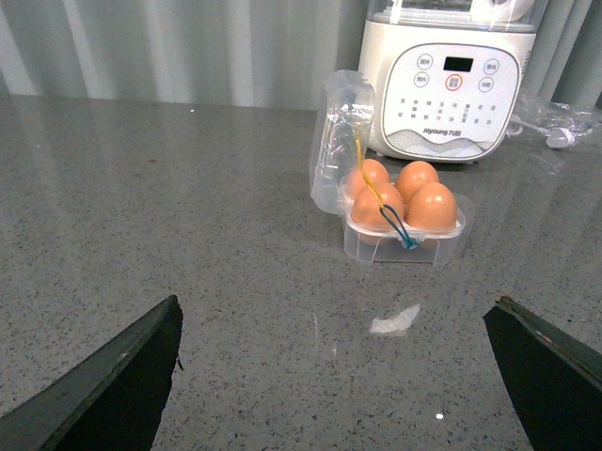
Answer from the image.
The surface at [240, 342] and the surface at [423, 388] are 11.5 centimetres apart.
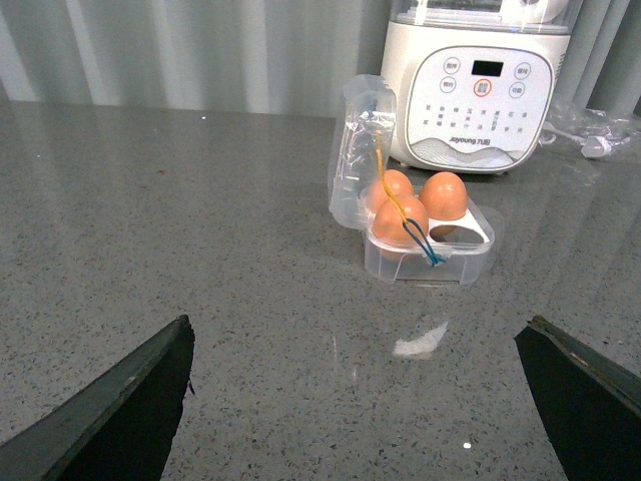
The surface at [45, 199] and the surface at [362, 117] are 34.8 centimetres apart.
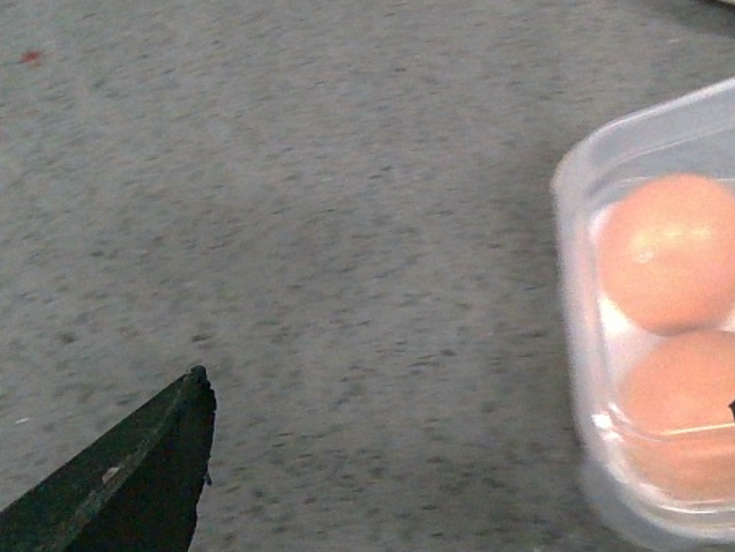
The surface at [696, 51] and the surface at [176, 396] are 27.7 centimetres apart.
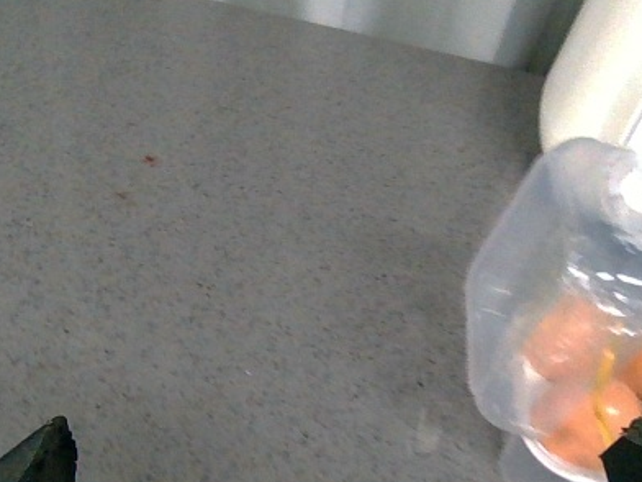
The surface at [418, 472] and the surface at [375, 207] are 20.4 centimetres apart.
